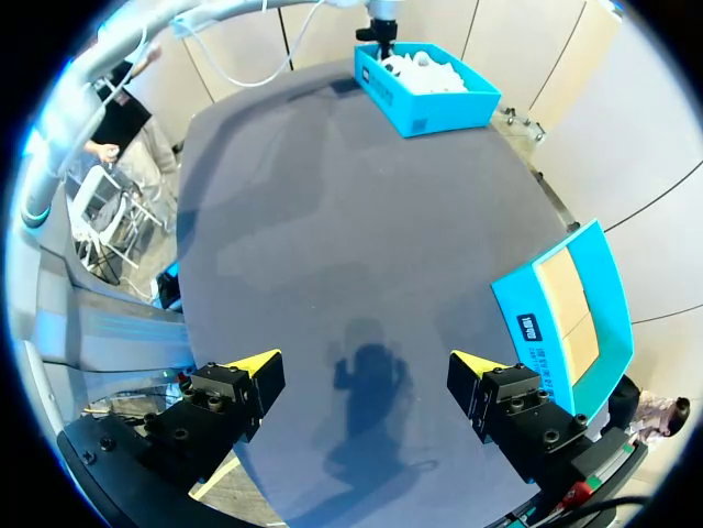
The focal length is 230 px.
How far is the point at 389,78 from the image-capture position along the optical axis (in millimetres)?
420

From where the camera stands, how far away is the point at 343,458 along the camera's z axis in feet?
1.102

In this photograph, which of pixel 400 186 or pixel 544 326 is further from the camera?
pixel 400 186

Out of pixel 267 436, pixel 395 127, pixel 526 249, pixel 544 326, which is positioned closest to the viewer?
pixel 544 326

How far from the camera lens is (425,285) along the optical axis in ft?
1.394

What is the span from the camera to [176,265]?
2.777 ft

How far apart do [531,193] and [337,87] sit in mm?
681

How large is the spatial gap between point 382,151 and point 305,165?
18.7 cm

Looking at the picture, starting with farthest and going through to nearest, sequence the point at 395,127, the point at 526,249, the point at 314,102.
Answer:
the point at 314,102 > the point at 395,127 > the point at 526,249

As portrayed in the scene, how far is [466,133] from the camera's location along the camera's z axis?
535mm

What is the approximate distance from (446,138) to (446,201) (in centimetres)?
21.8

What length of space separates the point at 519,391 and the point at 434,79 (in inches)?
28.64

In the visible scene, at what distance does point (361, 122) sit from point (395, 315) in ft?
1.642

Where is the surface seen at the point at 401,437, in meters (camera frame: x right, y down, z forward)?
(0.064, 0.313, 0.350)

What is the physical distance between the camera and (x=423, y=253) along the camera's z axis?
0.441 m

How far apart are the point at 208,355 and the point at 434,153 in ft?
2.303

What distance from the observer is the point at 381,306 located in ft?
1.360

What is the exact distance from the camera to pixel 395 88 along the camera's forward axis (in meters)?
0.421

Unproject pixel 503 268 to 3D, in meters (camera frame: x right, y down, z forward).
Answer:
(0.292, -0.003, 0.435)

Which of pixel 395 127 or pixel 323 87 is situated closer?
pixel 395 127

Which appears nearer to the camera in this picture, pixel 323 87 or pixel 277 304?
pixel 277 304

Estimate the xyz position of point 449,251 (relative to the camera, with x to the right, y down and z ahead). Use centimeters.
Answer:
(16.6, -3.8, 44.3)

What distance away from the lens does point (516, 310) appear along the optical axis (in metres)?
0.360
